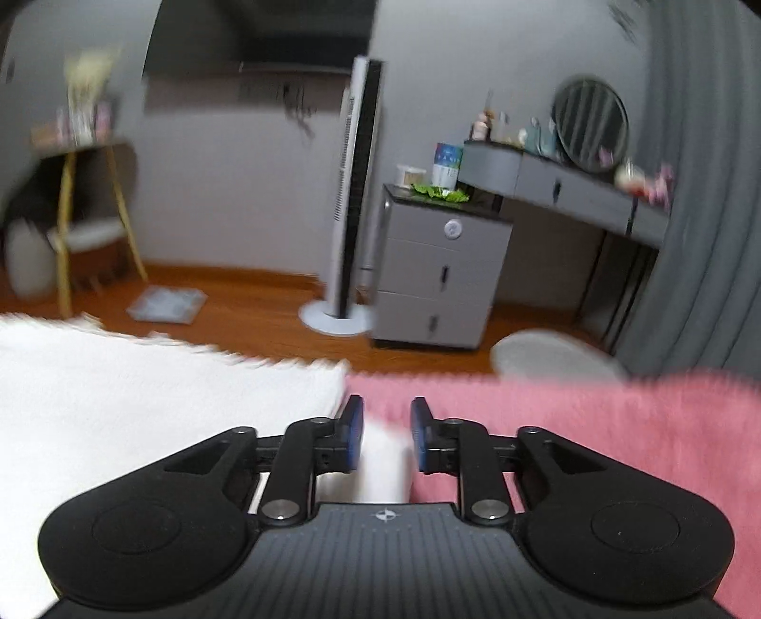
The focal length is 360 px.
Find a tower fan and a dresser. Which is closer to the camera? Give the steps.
Tower fan: at (336, 314), depth: about 139.5 cm
Dresser: at (440, 261), depth: about 113.5 cm
Compare the depths: 113.5 < 139.5
Closer to the camera: dresser
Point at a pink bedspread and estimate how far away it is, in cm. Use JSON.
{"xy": [640, 422], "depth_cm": 25.1}
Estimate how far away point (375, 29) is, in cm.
107.7
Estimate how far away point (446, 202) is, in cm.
114.7
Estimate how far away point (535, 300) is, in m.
1.740
